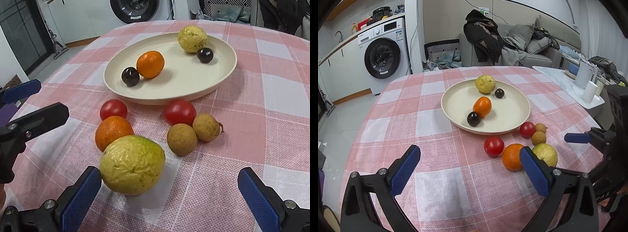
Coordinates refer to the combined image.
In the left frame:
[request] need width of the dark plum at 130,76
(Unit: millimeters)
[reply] 27mm
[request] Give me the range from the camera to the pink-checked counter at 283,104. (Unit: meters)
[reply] 0.187m
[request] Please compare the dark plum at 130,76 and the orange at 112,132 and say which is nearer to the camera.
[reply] the orange
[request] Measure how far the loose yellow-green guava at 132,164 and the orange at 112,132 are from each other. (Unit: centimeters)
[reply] 5.1cm
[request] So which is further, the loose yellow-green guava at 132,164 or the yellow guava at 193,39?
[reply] the yellow guava
